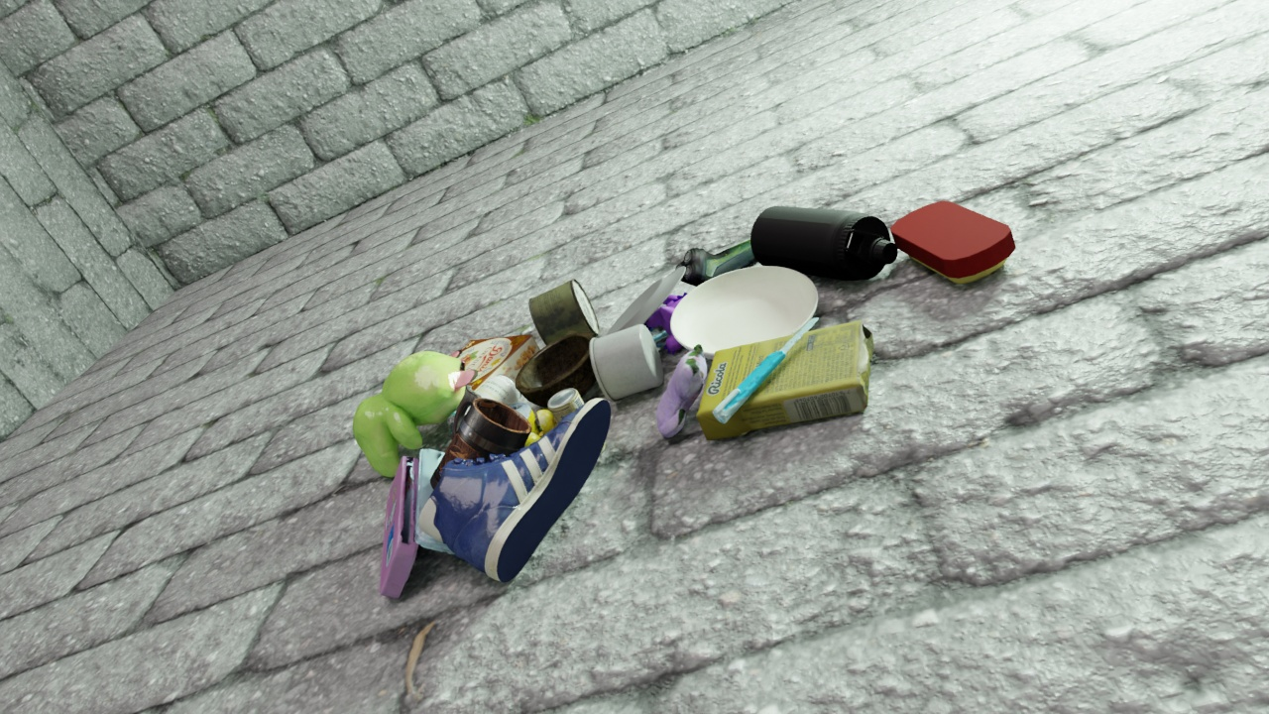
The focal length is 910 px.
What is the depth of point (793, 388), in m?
0.945
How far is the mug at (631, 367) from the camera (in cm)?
114.0
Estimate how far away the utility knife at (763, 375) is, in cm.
94.2
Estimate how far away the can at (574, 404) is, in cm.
104.8
